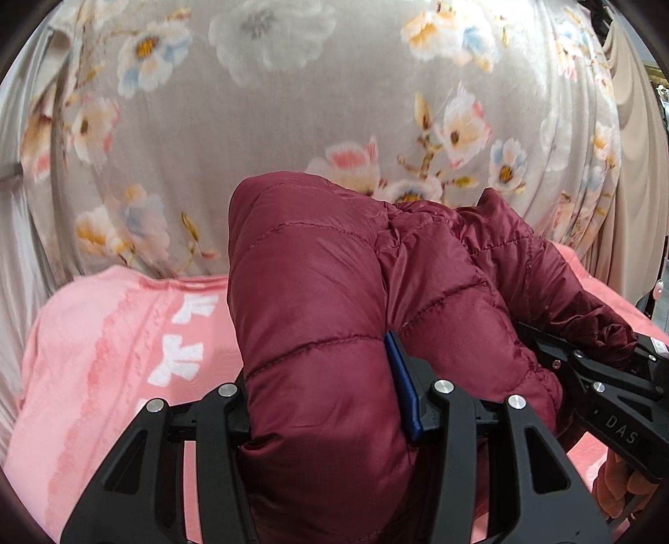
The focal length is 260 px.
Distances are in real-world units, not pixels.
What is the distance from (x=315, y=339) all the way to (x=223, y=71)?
0.453 m

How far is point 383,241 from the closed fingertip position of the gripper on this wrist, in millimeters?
64

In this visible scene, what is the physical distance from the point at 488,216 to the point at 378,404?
14.6 centimetres

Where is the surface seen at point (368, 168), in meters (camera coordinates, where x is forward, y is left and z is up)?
(0.464, -0.065, 0.195)

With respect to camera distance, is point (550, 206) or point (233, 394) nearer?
point (233, 394)

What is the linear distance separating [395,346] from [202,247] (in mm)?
501

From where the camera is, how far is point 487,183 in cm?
54.4

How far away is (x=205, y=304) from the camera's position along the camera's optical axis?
0.476 meters

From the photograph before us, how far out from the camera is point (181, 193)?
41.0 cm

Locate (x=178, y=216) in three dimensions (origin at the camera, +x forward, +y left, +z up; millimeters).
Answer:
(438, 310, 107)

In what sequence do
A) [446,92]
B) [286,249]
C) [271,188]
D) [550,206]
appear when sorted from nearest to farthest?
1. [286,249]
2. [271,188]
3. [446,92]
4. [550,206]

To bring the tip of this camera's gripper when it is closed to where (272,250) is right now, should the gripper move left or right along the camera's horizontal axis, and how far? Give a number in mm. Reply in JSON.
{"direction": "left", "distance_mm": 25}

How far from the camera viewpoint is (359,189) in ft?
1.595

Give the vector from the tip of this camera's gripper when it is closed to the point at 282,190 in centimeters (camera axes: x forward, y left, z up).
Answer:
(2.1, 3.2, 8.4)

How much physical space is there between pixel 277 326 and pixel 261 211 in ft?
0.258

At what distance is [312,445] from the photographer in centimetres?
5.5

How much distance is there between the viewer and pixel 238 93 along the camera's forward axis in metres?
0.331

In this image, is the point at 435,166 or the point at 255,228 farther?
the point at 435,166

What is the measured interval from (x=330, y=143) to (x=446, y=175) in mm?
278

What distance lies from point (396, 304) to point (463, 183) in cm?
54.2

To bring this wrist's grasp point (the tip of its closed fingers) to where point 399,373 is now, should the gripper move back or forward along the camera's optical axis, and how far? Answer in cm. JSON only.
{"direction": "back", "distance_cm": 4.5}

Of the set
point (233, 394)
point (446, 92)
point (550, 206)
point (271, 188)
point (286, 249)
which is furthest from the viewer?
point (550, 206)

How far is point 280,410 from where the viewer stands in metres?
0.062

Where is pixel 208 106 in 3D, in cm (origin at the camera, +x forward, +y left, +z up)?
(33.2, 21.3, 27.8)

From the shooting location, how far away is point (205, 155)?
0.380 metres

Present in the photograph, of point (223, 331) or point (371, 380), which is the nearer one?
point (371, 380)

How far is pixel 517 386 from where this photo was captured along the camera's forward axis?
0.082 m
